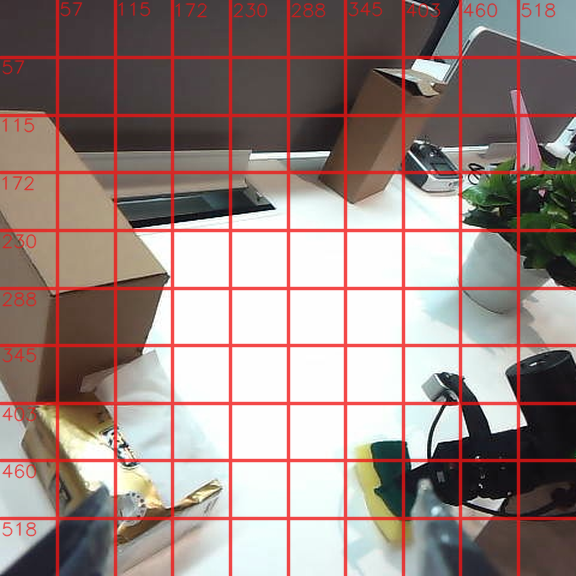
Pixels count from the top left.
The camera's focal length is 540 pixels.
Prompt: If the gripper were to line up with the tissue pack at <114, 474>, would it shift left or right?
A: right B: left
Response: B

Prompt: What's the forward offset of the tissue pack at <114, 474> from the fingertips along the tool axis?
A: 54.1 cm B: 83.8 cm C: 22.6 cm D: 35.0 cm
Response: C

